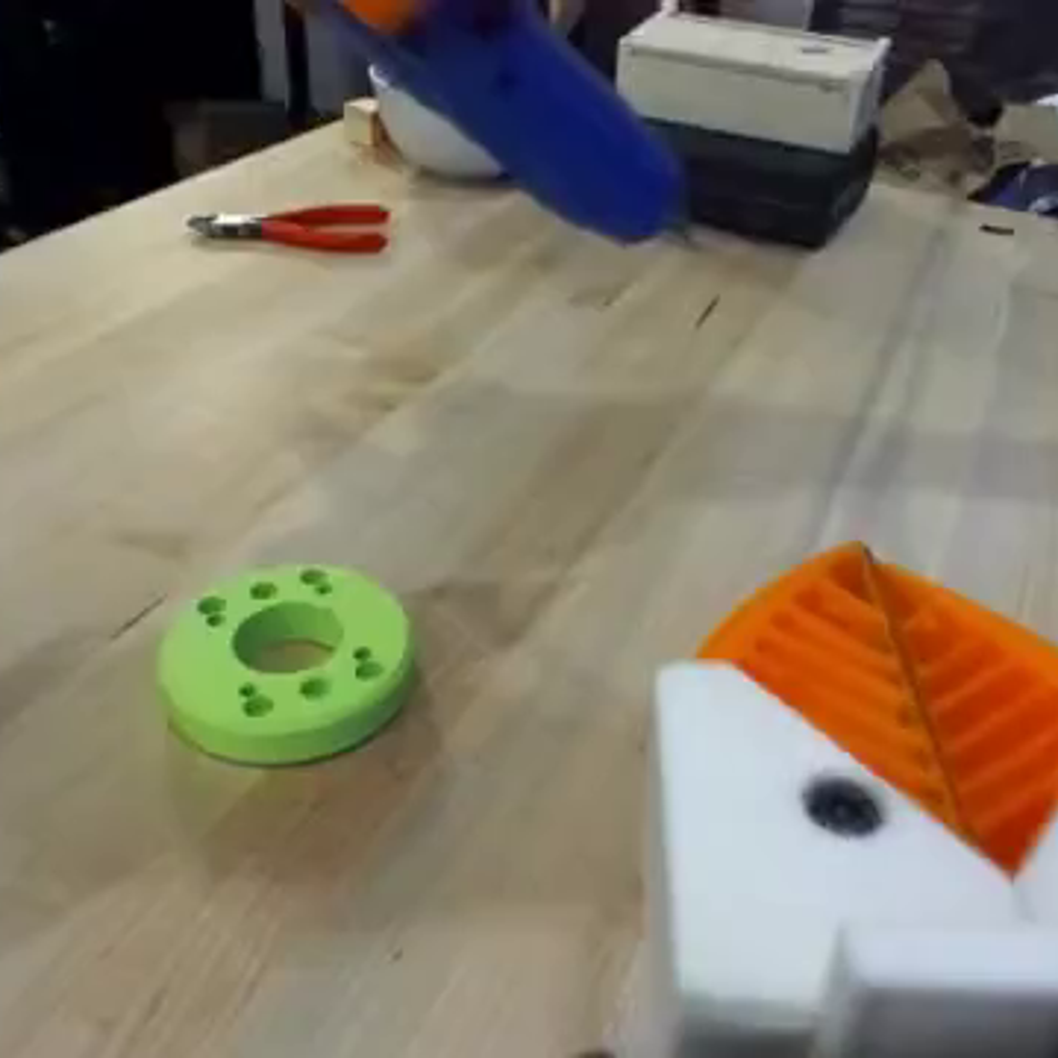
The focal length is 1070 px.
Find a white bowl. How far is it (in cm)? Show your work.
Pixel: (421, 142)
Endpoints: (376, 102), (480, 178)
Apparent size = sqrt((480 - 376)^2 + (178 - 102)^2) = 129 px
True size: about 9.5 cm
Depth = focal length * true size / apparent size = 1070 * 9.5 / 129 = 78.8 cm
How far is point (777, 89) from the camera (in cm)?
78.6
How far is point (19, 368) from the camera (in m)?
0.563
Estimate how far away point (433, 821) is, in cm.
34.7
